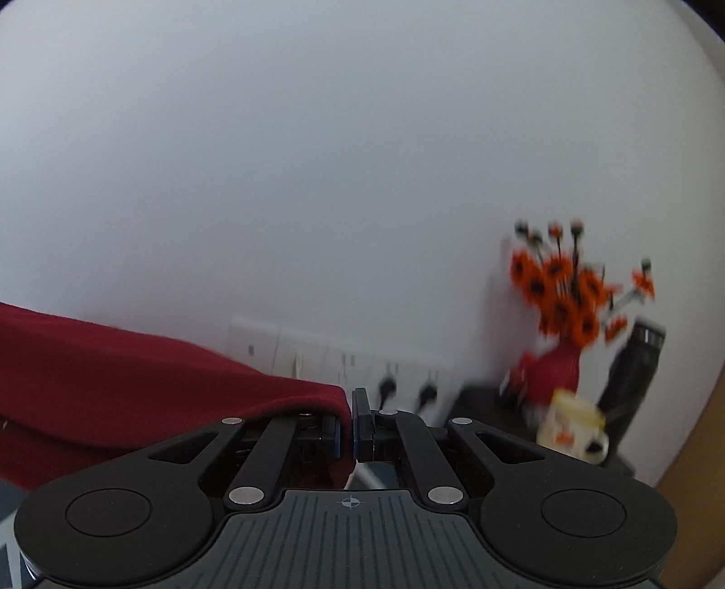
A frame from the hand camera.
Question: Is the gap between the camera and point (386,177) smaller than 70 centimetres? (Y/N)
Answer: Y

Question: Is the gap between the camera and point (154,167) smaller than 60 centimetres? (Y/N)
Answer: Y

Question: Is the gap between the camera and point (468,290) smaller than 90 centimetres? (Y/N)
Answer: Y

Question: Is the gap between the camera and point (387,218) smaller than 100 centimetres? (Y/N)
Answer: Y

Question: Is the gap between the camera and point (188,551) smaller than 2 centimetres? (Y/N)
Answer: N

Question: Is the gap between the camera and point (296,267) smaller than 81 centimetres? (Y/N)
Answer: Y

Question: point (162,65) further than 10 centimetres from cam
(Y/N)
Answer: Y

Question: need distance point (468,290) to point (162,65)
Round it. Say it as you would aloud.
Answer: fifty-six centimetres

